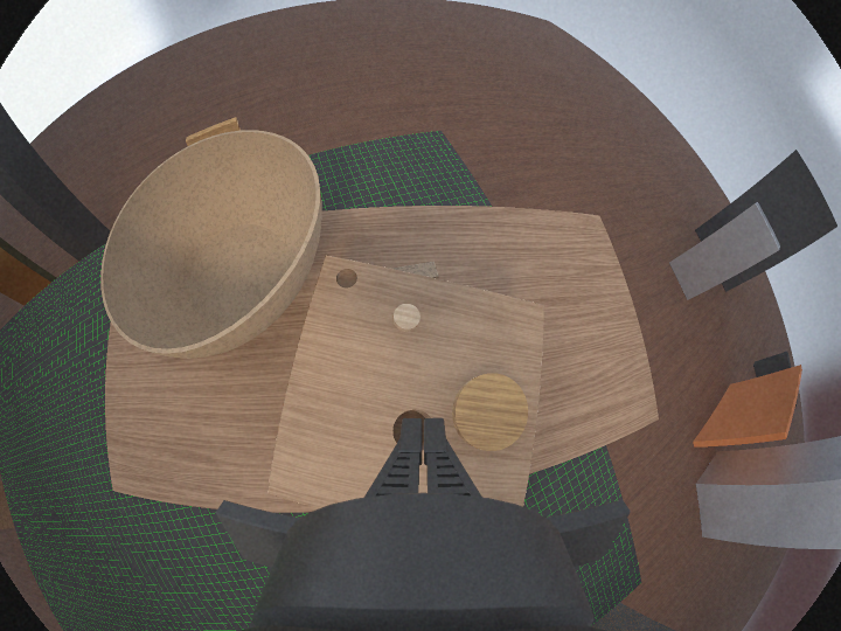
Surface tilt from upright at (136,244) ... 15 deg
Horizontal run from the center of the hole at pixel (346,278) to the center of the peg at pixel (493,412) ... 13.8 cm
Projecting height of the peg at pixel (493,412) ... 0.8 cm
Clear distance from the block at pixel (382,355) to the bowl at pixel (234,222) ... 0.8 cm
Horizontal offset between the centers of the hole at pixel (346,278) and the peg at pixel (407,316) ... 5.2 cm
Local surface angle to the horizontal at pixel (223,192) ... 58 deg
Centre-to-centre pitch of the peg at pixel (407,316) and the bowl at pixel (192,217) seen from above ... 17.9 cm
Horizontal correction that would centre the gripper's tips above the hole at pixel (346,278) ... 10.8 cm
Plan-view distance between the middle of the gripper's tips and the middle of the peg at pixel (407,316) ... 6.9 cm
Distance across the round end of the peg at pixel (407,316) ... 1.8 cm
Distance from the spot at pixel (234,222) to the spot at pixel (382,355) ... 22.9 cm
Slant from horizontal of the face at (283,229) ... 44 deg
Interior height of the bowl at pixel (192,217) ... 9.2 cm
